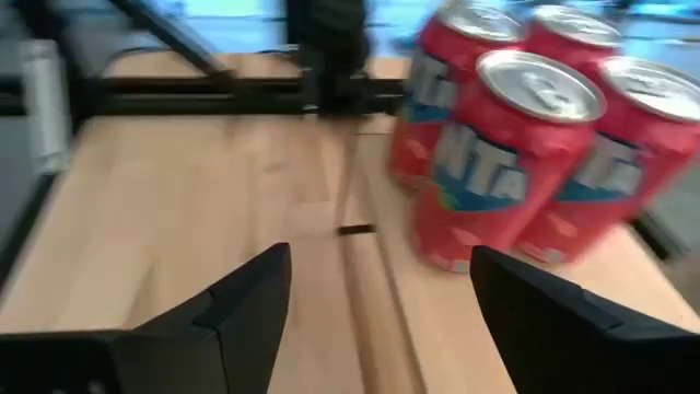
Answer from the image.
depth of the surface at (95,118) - 20 in.
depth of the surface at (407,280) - 9 in.
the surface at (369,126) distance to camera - 22 in.
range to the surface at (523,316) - 3 in.
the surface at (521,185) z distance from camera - 6 in.
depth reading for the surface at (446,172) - 7 in.
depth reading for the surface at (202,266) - 15 in.
